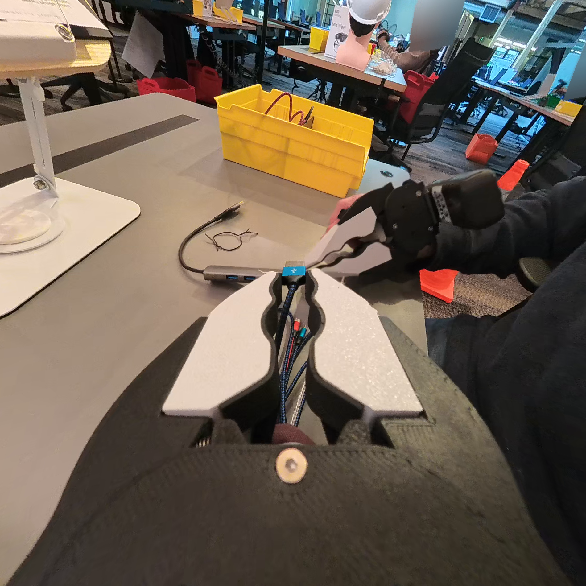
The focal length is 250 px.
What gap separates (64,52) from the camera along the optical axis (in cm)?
22.6

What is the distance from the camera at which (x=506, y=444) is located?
0.686ft

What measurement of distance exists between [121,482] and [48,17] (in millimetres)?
366

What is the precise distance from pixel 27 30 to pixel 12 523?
13.79 inches

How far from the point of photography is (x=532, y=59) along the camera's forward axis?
4.59m

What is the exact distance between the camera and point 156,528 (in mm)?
41

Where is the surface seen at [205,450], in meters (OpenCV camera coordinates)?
(-0.018, 0.032, 0.051)

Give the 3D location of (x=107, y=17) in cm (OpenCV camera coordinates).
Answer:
(-281.1, -419.7, 377.8)

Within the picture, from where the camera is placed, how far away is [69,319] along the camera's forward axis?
234 mm

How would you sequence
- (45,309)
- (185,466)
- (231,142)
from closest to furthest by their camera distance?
(185,466), (45,309), (231,142)

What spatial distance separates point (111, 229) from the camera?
0.32 metres

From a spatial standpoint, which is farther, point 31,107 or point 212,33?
point 212,33

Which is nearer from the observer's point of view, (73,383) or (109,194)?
(73,383)

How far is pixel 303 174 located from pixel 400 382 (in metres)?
0.49

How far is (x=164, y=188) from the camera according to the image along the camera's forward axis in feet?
1.33

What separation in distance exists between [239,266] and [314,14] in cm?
726.2

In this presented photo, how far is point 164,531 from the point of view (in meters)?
0.04

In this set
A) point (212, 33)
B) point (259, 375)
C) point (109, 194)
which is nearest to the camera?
point (259, 375)

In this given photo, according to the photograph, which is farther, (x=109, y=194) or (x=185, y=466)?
(x=109, y=194)

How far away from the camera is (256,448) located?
5.1 cm

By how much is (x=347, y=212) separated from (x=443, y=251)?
0.18 metres

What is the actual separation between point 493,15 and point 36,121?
796.4 centimetres

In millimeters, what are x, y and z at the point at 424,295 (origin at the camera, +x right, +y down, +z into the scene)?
(774, 13, 1456)
